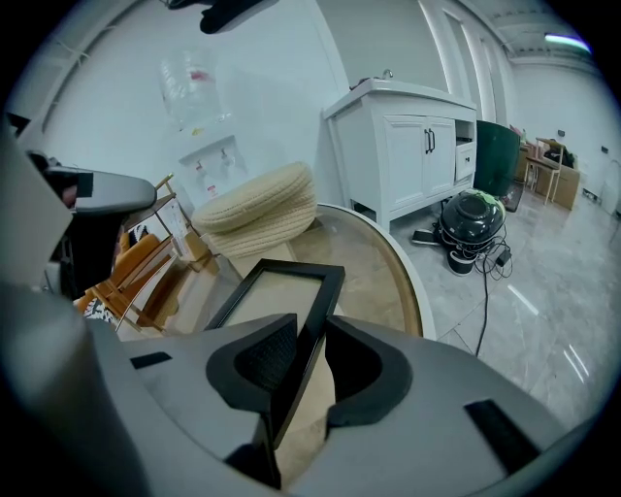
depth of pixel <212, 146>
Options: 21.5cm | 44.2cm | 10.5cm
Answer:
44.2cm
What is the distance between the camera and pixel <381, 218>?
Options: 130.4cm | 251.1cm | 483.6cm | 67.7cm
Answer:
67.7cm
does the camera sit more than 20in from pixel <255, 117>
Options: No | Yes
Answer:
Yes
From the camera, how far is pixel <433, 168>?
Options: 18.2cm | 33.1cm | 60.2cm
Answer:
60.2cm
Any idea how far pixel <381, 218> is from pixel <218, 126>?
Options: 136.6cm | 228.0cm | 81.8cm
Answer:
81.8cm
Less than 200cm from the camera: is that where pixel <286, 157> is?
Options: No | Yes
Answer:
Yes
